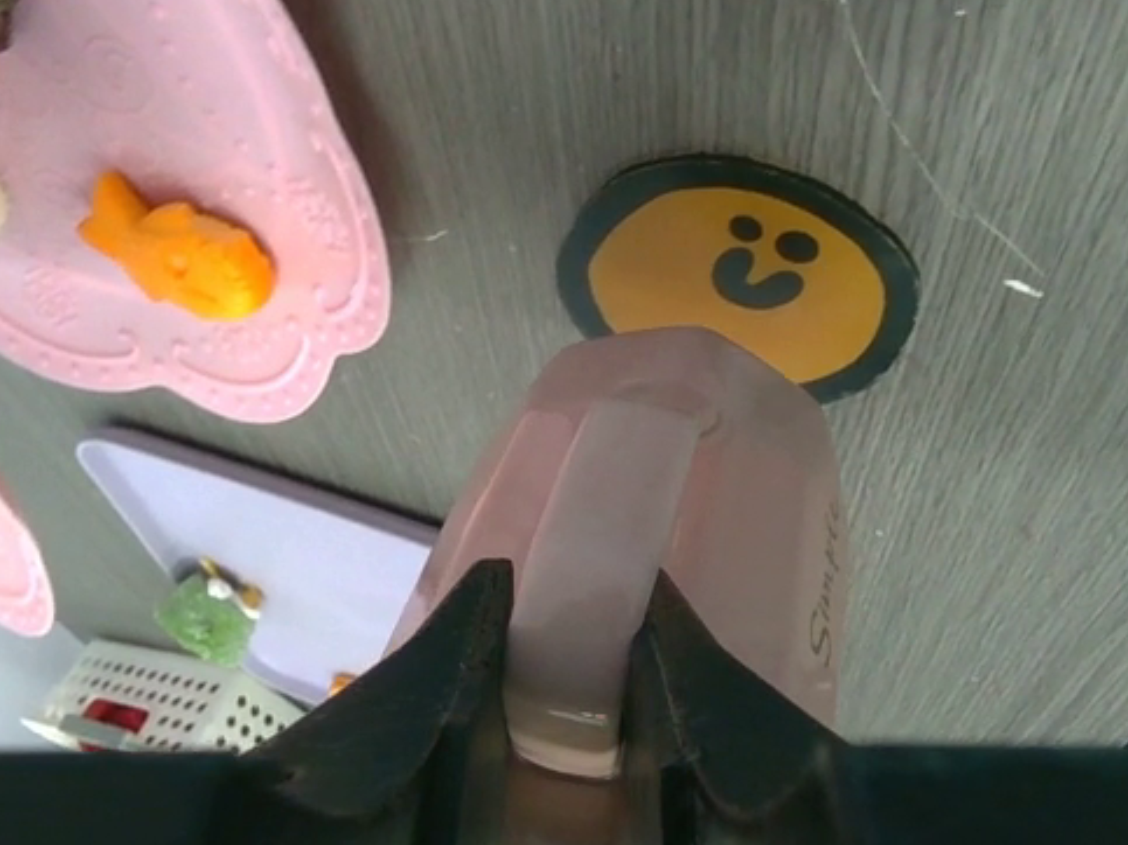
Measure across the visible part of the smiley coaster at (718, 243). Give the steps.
Actual size ≈ 8.2 cm
Opposite edges: (576, 221), (914, 316)
Size in the image = √((914 - 576)² + (316 - 221)²) = 351 px
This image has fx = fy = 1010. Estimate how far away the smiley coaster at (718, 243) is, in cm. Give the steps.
Depth = focal length × actual size / size in the image = 1010 × 8.2 / 351 = 23.6 cm
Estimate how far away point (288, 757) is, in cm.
7.7
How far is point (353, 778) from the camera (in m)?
0.07
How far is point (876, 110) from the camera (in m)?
0.19
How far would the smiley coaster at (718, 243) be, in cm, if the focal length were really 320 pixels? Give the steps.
Depth = focal length × actual size / size in the image = 320 × 8.2 / 351 = 7.5 cm
